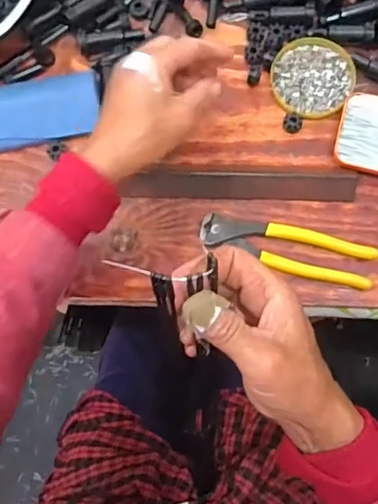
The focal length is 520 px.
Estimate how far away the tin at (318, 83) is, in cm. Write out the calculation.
Edge pixels: (270, 76), (356, 76)
Real size ~ 8.8 cm
Apparent size = 356 - 270 = 86 px
Distance = focal length * real size / apparent size = 520 * 8.8 / 86 = 53.2 cm
